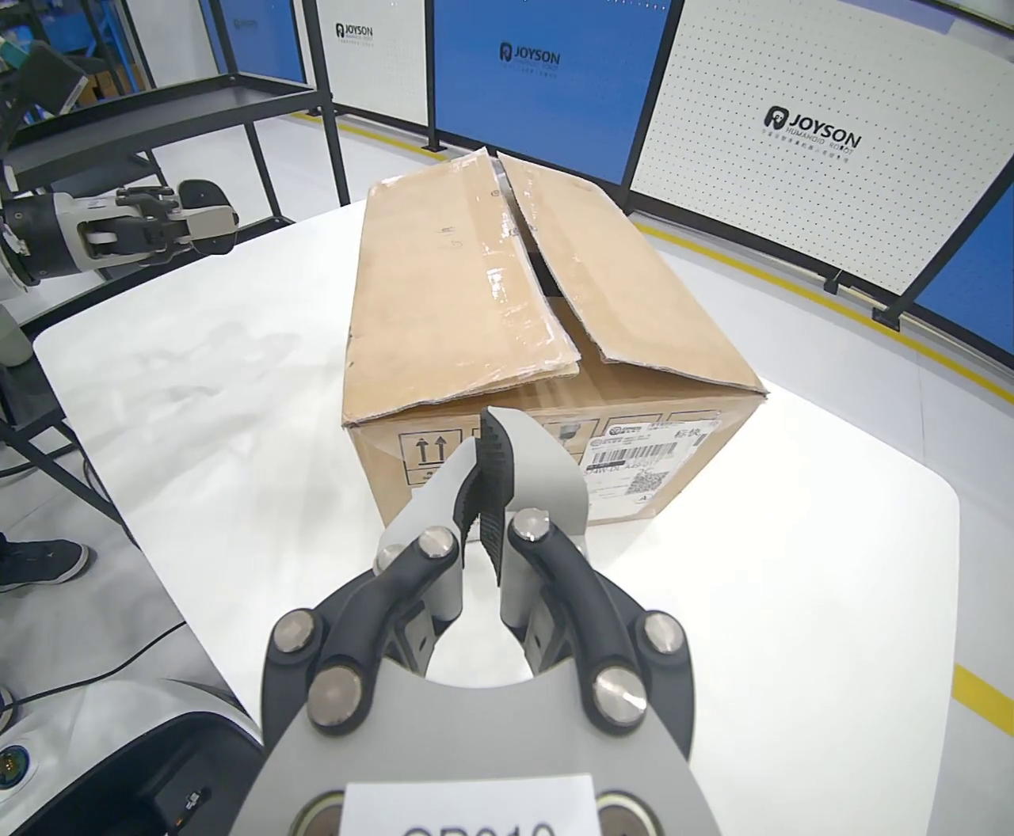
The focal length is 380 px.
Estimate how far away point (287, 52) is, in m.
2.67
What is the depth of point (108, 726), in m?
0.42
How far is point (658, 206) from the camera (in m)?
2.10
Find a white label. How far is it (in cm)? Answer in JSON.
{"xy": [624, 465], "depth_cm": 25.8}
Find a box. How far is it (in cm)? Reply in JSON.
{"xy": [519, 291], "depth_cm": 22.1}
